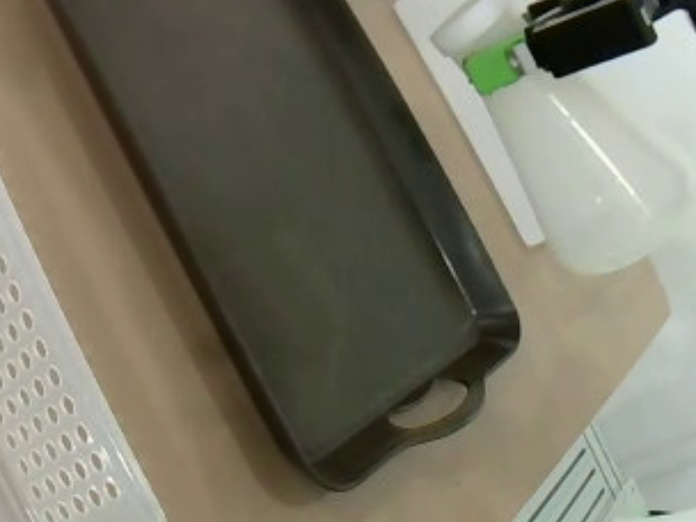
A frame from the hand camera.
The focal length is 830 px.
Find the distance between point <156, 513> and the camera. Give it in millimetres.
281 mm.

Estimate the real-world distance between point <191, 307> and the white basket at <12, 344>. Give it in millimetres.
145 mm.

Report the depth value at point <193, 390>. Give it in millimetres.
419 mm.

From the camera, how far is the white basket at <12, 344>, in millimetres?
303 mm.

